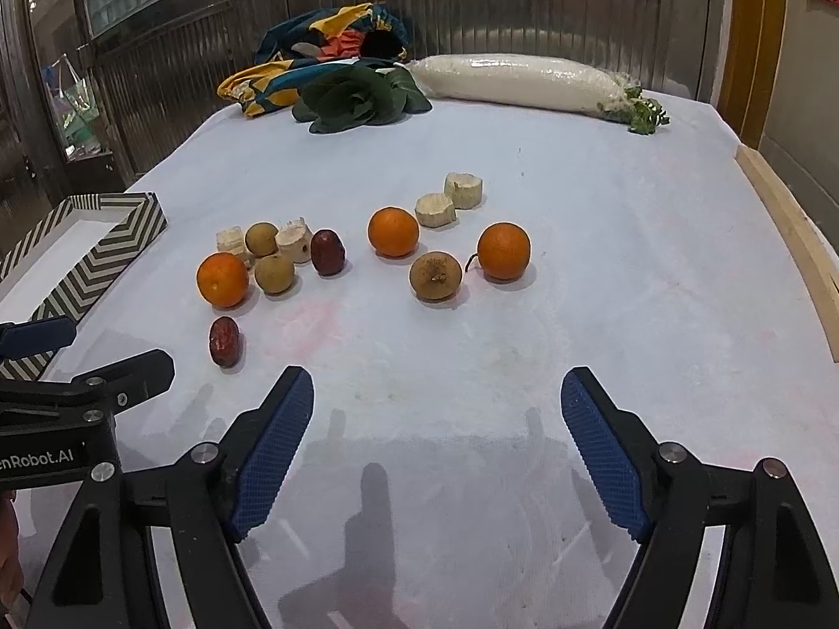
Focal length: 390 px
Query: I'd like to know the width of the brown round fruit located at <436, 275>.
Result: 2.8 cm
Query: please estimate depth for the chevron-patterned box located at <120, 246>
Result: 25.5 cm
